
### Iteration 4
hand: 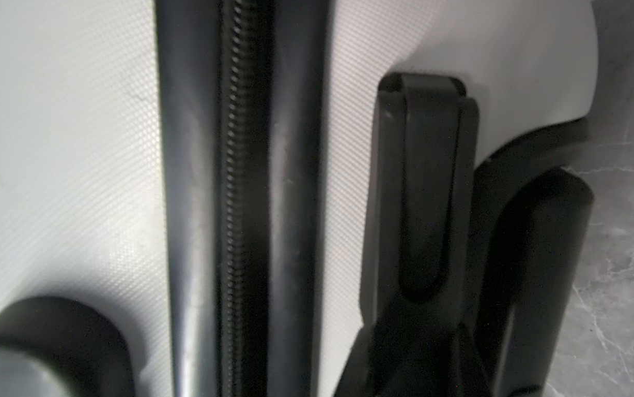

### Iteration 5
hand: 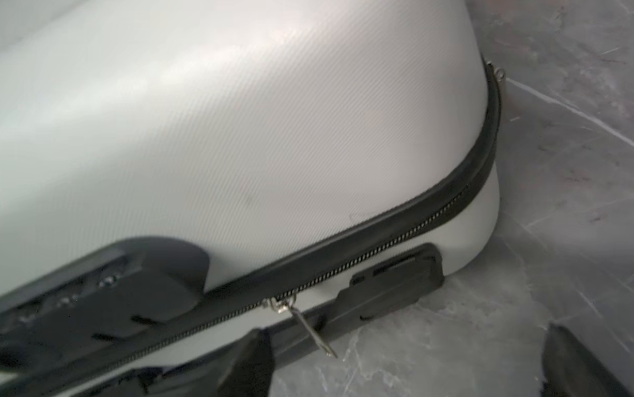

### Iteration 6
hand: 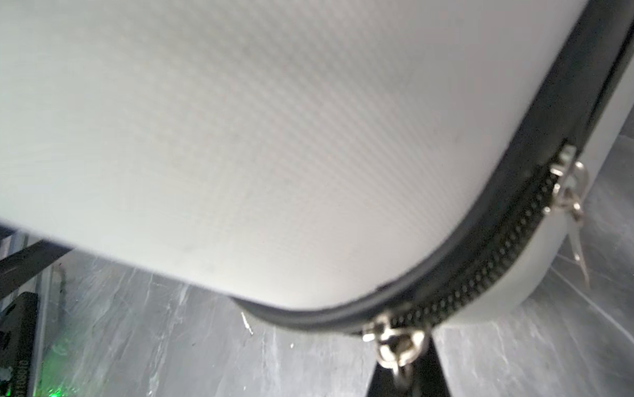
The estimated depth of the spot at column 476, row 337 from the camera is 16 centimeters.
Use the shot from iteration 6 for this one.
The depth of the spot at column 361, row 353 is 20 centimeters.
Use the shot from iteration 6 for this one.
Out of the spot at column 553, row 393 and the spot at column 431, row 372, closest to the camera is the spot at column 431, row 372.
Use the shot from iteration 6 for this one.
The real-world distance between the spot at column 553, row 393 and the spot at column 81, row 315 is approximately 38 centimeters.
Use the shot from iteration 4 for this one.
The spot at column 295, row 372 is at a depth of 11 centimeters.
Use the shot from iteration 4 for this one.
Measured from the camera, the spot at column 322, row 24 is 8 centimeters away.
